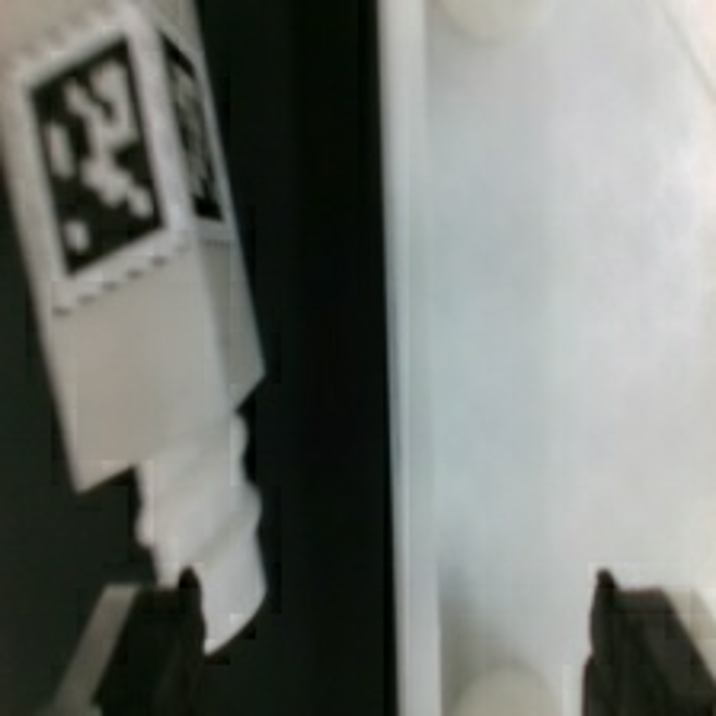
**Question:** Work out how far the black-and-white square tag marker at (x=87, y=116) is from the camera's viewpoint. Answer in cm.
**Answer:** 9.0 cm.

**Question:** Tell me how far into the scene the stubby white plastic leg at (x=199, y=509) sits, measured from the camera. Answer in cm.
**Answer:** 10.3 cm.

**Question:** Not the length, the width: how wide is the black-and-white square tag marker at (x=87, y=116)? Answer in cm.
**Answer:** 1.8 cm.

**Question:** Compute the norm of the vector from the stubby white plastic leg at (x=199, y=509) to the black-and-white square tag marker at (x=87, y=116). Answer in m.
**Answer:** 0.046 m.

